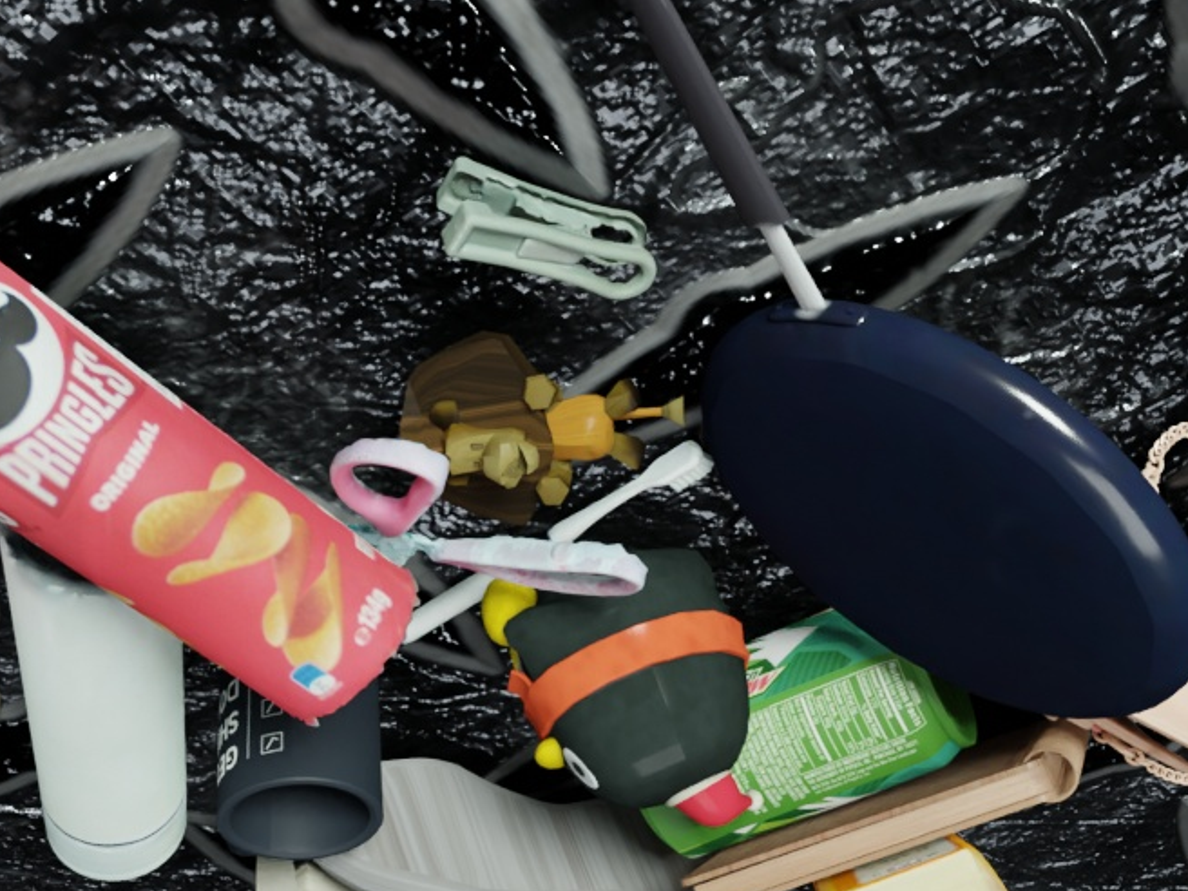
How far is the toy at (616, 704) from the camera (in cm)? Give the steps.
Edge pixels: (642, 551), (642, 809)
Physical size ≈ 10.7 cm
Apparent size = 809 − 551 = 258 px
Focal length ≈ 1660 px
Distance = focal length × physical size / apparent size = 1660 × 10.7 / 258 = 68.8 cm
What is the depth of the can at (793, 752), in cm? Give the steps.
Edge pixels: (643, 818), (969, 697)
Physical size ≈ 15.7 cm
Apparent size = √((969 − 643)² + (818 − 697)²) = 348 px
Distance = focal length × physical size / apparent size = 1660 × 15.7 / 348 = 74.9 cm
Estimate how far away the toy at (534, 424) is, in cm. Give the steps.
Edge pixels: (408, 379), (643, 466)
Physical size ≈ 8.9 cm
Apparent size = √((643 − 408)² + (466 − 379)²) = 251 px
Distance = focal length × physical size / apparent size = 1660 × 8.9 / 251 = 58.9 cm
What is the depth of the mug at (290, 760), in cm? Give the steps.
Edge pixels: (241, 684), (241, 854)
Physical size ≈ 7.6 cm
Apparent size = 854 − 684 = 170 px
Distance = focal length × physical size / apparent size = 1660 × 7.6 / 170 = 74.2 cm
